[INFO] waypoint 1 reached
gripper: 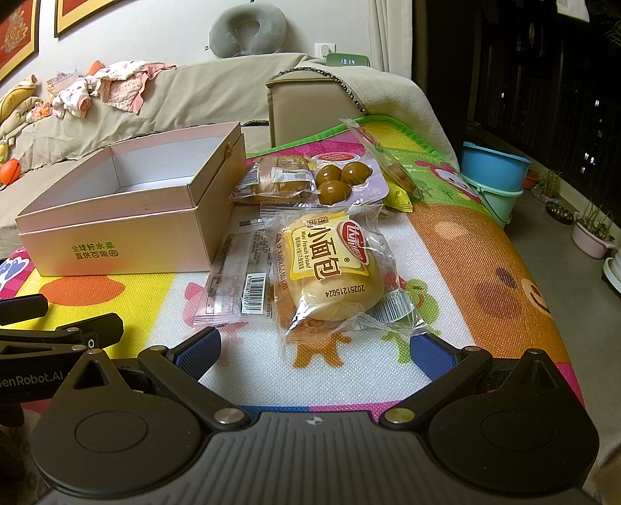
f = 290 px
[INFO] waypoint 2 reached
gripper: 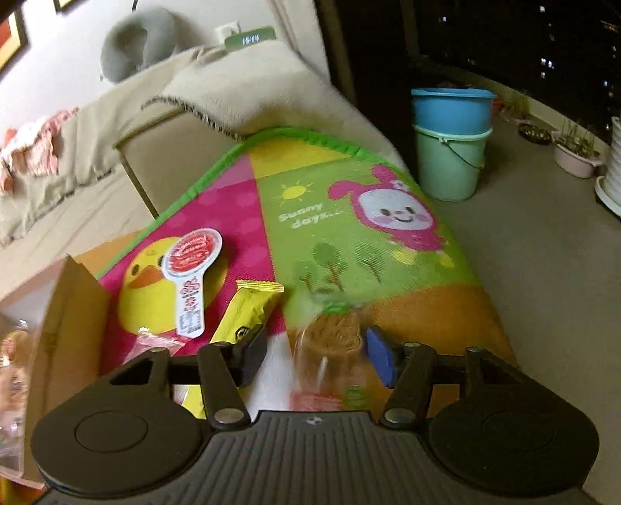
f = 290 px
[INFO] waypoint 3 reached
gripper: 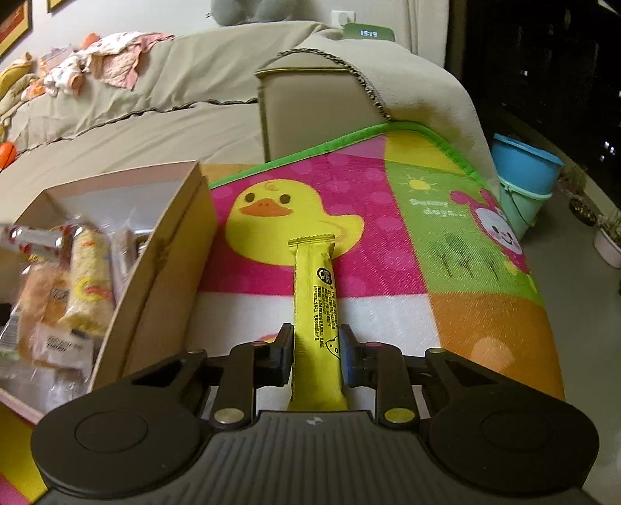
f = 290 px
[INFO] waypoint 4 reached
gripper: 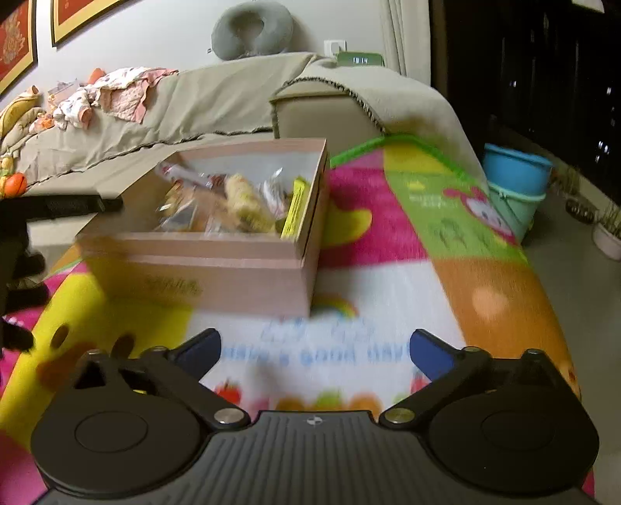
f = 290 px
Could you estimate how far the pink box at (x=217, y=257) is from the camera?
0.167 m

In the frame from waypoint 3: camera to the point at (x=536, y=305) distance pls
0.194 m

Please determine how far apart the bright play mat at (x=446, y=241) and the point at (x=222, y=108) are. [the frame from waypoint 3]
0.753 m

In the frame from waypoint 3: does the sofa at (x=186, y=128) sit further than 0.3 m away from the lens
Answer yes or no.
yes

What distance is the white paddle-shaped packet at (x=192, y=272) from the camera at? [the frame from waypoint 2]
0.215 m

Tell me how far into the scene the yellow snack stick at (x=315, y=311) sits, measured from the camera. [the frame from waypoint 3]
0.138 m

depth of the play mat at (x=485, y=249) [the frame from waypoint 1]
0.216 m

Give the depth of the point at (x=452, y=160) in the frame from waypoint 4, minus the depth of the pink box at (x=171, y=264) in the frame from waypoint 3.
0.205 m

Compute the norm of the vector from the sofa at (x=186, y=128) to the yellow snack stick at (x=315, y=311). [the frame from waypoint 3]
0.683 m

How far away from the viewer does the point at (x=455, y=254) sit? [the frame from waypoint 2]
0.222 m

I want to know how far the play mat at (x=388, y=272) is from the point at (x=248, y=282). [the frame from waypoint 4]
0.111 m

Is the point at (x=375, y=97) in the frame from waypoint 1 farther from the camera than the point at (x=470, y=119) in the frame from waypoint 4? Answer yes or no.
no

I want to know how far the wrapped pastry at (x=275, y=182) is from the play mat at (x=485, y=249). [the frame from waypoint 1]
0.189 m

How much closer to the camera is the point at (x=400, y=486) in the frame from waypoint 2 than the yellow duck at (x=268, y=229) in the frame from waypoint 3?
0.204 m

